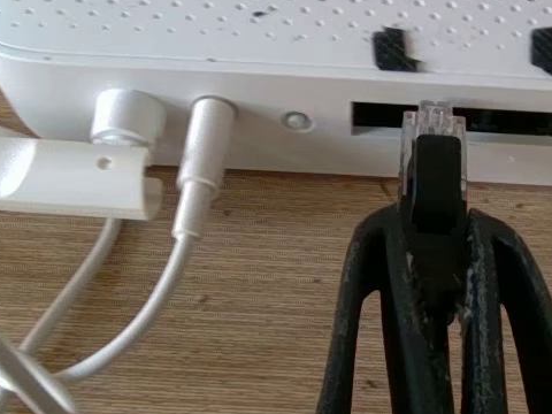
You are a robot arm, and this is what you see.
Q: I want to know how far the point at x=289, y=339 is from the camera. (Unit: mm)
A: Approx. 169 mm
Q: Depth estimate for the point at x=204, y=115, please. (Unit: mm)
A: Approx. 164 mm
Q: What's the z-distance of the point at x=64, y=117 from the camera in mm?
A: Approx. 179 mm
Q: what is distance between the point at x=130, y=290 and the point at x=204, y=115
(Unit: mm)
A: Approx. 46 mm
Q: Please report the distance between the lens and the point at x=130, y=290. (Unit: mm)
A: Approx. 179 mm
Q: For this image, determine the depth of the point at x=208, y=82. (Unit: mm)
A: Approx. 161 mm
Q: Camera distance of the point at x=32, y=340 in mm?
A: Approx. 172 mm
